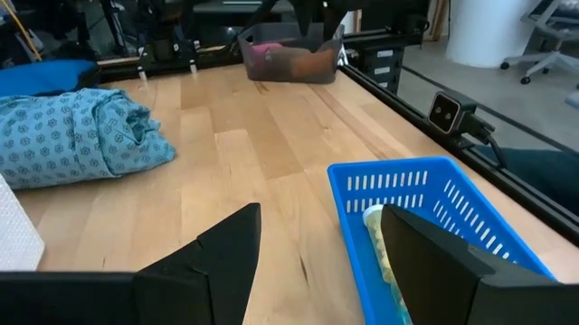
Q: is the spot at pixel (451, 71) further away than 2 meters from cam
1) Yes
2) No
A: 1)
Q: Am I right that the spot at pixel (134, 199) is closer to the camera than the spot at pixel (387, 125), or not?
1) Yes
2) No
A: 1)
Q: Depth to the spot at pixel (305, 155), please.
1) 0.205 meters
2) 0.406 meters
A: 2)
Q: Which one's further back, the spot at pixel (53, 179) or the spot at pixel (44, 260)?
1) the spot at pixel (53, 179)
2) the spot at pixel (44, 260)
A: 1)
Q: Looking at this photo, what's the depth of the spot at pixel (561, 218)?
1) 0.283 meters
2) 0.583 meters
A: 1)
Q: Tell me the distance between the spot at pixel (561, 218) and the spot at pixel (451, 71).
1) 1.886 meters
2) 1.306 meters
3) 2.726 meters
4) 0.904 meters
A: 3)
